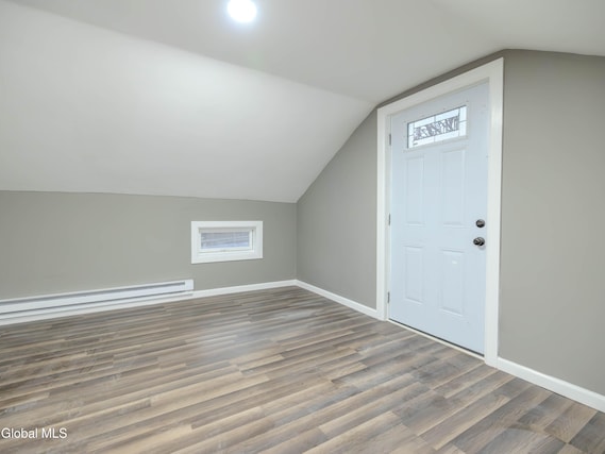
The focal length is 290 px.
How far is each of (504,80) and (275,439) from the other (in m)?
2.68

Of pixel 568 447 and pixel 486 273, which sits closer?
pixel 568 447

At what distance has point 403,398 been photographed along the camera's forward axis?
179 cm

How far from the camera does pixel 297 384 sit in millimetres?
1921

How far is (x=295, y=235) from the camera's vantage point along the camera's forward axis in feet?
15.1

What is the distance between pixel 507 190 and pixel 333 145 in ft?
6.48

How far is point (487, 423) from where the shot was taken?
159 cm

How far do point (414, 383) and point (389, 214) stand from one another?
5.25 ft

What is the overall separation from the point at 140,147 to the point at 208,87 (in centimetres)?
98

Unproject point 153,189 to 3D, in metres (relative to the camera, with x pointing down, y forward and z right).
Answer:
(-0.45, 3.47, -1.78)

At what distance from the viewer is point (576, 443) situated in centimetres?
146

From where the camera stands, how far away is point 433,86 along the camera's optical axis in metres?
2.55

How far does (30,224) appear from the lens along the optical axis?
2.99m

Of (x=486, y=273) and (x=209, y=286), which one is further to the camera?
(x=209, y=286)

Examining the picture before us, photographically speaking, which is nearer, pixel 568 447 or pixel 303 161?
pixel 568 447

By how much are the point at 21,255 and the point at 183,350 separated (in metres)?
2.10

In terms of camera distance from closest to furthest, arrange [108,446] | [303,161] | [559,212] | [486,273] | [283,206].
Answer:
[108,446], [559,212], [486,273], [303,161], [283,206]

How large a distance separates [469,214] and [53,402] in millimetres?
3075

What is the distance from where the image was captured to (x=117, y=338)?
2.59 metres

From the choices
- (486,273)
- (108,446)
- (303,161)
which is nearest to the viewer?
(108,446)

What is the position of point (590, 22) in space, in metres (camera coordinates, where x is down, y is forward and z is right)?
(-0.94, 1.37, 1.33)

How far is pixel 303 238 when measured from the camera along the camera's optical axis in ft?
14.5

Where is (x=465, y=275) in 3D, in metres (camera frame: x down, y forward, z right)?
(0.40, 2.39, 1.32)
